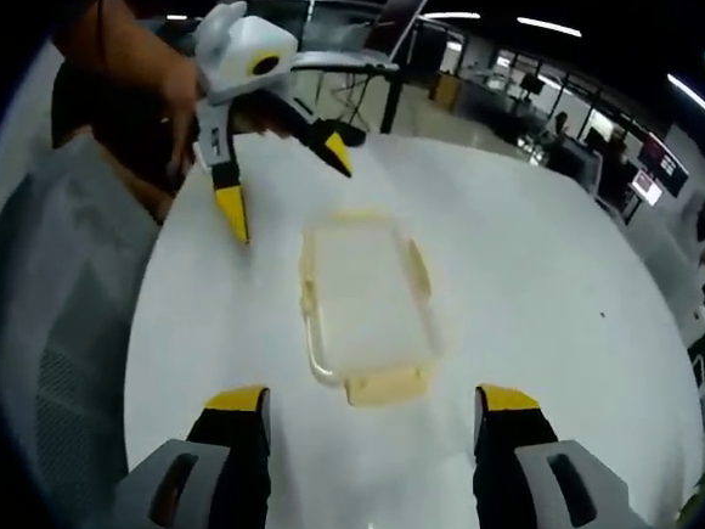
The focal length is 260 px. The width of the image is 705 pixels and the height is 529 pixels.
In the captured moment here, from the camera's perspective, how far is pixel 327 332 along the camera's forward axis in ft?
0.652

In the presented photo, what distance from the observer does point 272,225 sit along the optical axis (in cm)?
27.0

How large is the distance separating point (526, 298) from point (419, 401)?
18.6 cm

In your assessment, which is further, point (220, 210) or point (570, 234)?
point (570, 234)

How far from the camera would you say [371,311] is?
217mm

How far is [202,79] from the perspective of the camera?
143 mm

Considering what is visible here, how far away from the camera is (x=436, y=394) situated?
6.83 inches

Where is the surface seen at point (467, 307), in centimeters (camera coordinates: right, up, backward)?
(11.2, -4.2, -23.3)

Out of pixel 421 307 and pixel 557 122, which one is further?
pixel 557 122

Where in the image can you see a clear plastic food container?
(364, 296)

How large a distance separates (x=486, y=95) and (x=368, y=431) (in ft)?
15.579

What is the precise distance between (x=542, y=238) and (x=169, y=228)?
54.2 cm

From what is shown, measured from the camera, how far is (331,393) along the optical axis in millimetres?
167

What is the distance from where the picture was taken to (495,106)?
3.237 m

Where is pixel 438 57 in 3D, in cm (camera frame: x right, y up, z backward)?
(151.4, 387.5, -345.4)

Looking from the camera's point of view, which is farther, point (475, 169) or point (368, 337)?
point (475, 169)

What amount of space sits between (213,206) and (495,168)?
567 mm

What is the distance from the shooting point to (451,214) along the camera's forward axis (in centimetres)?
33.3

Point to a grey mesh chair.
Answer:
(50, 321)

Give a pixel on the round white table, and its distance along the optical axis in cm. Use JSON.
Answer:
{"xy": [547, 310], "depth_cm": 24.2}
